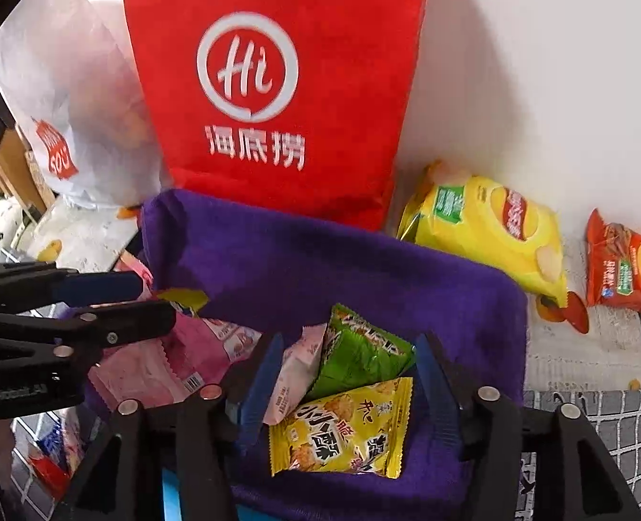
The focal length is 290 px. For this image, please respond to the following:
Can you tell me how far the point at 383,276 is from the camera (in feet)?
0.767

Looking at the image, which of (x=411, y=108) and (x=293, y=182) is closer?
(x=293, y=182)

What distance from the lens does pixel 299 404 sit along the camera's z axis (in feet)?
0.511

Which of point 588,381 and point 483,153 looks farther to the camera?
point 483,153

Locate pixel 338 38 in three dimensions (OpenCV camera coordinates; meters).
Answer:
(0.007, -0.126, 0.133)

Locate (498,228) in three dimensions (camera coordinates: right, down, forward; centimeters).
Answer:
(16.0, -3.0, 23.0)

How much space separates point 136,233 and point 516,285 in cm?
33.9

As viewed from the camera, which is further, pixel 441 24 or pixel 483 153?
pixel 483 153

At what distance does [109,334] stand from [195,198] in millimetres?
185

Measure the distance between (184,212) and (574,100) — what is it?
400mm

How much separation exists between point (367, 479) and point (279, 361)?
12.2cm

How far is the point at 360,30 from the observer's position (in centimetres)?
12.5

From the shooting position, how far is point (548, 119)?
7.90 inches

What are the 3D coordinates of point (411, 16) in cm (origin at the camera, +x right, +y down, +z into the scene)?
(4.3, -12.7, 10.8)

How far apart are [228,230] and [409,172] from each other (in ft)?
0.666

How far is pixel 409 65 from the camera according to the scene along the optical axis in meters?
0.132

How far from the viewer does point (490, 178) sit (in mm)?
279

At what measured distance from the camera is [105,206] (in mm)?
304

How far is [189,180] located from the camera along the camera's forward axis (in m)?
0.270

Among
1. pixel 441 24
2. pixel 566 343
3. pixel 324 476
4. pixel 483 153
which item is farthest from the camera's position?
pixel 483 153

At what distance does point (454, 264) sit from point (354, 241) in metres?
0.083

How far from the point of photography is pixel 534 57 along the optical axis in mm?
161

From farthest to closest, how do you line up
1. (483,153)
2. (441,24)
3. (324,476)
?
(483,153)
(441,24)
(324,476)
